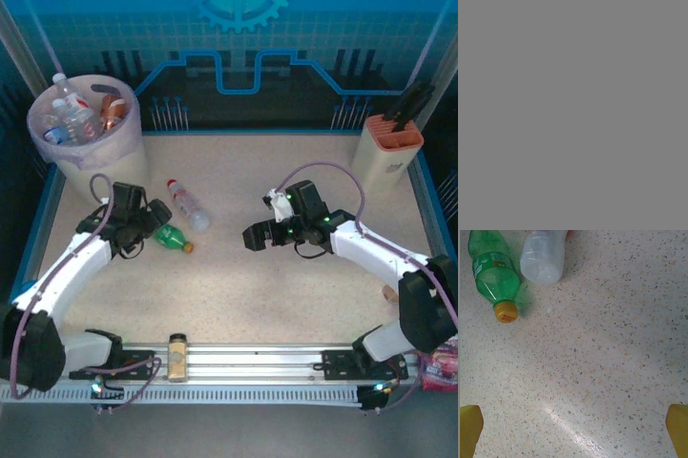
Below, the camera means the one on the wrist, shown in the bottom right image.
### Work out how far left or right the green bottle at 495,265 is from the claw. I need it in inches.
4.2 in left.

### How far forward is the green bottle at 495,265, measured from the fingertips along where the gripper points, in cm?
20.4 cm.

